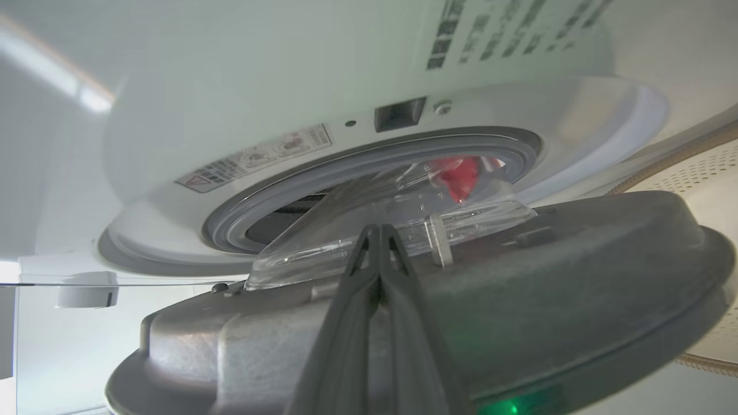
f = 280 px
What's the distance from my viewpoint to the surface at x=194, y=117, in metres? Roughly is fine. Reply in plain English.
Roughly 0.07 m from the viewpoint.
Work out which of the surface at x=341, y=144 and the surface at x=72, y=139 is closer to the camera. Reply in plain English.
Pretty sure it's the surface at x=72, y=139.
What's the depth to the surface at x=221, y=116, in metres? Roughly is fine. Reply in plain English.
I'd estimate 0.07 m.
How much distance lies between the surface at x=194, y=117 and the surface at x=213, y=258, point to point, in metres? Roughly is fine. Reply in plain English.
The distance is about 0.28 m.
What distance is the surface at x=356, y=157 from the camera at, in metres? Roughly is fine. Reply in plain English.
Close to 0.15 m.
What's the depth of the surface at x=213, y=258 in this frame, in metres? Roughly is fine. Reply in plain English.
That's 0.31 m.
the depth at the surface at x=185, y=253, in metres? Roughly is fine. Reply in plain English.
I'd estimate 0.27 m.
